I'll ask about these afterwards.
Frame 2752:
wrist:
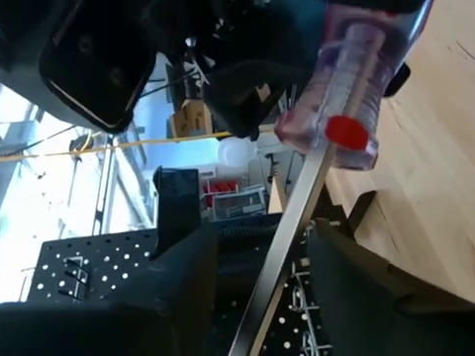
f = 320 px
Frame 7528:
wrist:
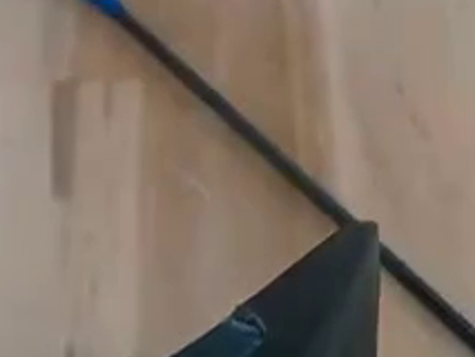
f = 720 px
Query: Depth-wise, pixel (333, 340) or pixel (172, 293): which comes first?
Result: pixel (333, 340)
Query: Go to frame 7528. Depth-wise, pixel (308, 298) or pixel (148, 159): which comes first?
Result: pixel (308, 298)
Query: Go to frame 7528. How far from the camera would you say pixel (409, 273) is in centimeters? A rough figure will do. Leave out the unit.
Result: 14
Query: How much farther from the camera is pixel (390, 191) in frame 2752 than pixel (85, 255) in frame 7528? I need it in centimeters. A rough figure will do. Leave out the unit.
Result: 21
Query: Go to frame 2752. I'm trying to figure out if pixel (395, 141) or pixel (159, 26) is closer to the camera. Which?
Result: pixel (159, 26)
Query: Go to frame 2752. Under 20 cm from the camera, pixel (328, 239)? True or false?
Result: True
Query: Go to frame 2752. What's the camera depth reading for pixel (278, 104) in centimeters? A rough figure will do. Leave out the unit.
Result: 20
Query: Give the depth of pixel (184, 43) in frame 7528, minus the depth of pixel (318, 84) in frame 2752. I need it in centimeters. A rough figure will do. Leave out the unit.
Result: 8
